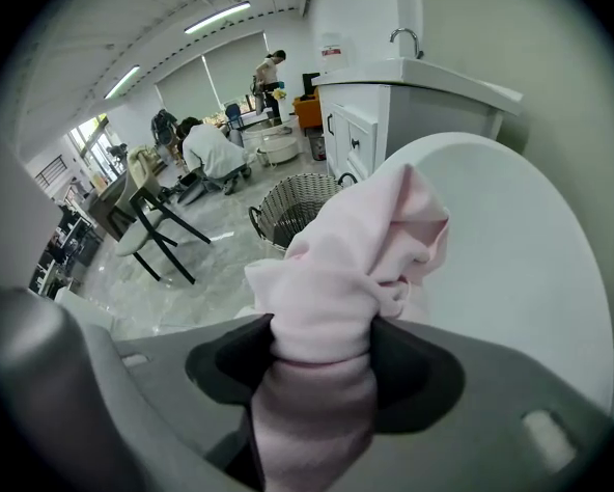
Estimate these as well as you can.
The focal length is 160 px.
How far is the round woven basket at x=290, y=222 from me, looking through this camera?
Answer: 819 mm.
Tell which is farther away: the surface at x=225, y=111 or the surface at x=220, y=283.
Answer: The surface at x=225, y=111.
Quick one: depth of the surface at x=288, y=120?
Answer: 1390 mm.
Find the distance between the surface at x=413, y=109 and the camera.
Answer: 231 mm.
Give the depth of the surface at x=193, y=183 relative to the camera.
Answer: 1803 mm.
